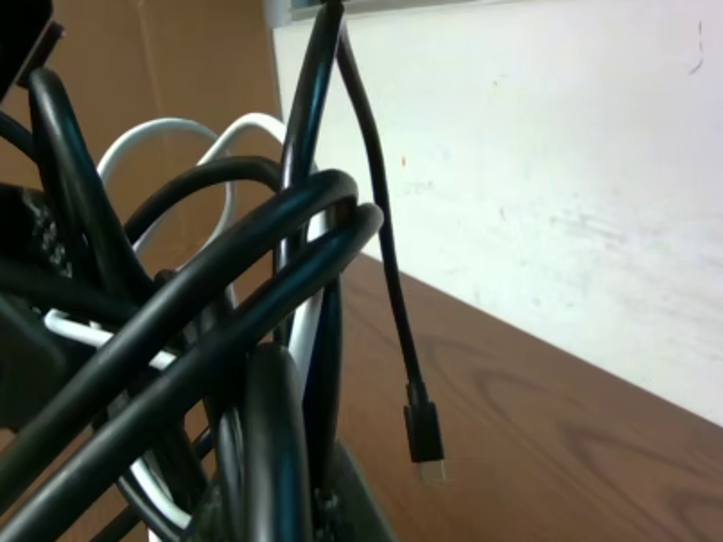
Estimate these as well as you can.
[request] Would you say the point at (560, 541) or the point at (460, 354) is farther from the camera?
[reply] point at (460, 354)
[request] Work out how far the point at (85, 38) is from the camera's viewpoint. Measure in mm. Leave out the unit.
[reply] 847
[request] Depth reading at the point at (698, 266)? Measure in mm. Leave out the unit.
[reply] 524
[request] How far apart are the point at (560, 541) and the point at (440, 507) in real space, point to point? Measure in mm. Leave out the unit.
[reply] 86
